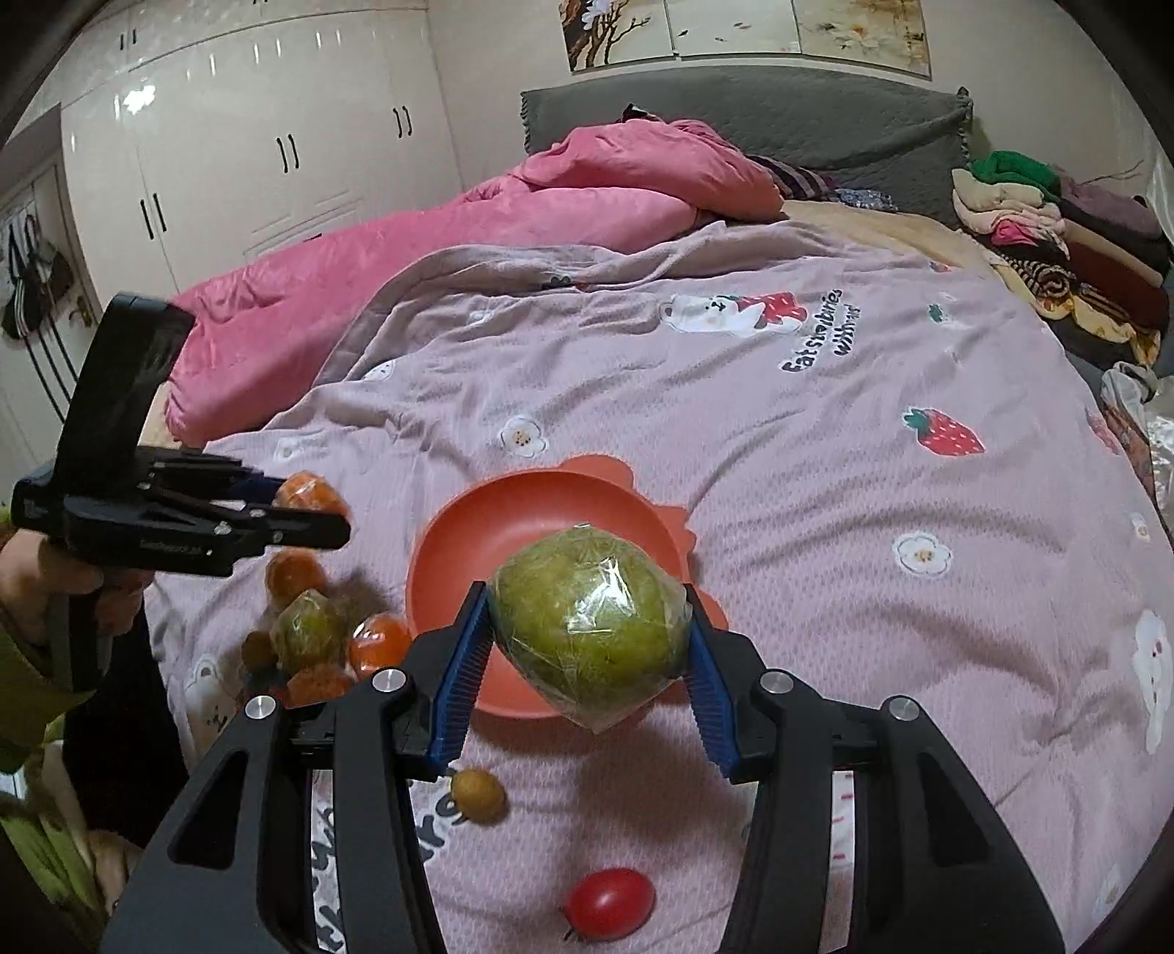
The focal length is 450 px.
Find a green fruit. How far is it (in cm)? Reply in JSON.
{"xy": [593, 621], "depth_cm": 8.8}
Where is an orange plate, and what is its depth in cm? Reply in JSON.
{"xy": [511, 511], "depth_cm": 26.5}
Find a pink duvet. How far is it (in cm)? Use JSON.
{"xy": [271, 339], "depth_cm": 42.9}
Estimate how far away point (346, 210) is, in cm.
189.2
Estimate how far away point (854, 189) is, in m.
1.203
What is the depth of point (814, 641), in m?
0.171
